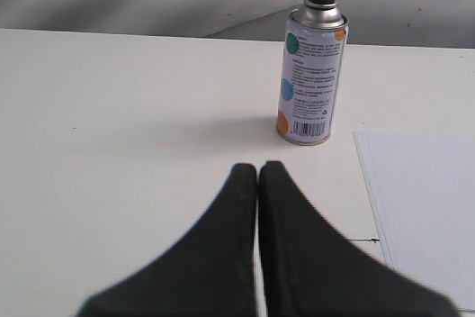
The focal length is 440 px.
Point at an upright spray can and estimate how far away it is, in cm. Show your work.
Location: (312, 73)
Edge pixels: (283, 59), (340, 66)
Size in the image = sqrt((340 - 283)^2 + (66 - 59)^2) = 57 px
Physical size: about 5.3 cm
Depth = focal length * physical size / size in the image = 440 * 5.3 / 57 = 40.9 cm
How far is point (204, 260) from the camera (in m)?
0.07
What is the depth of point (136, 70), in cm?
58.7
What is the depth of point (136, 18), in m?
0.77
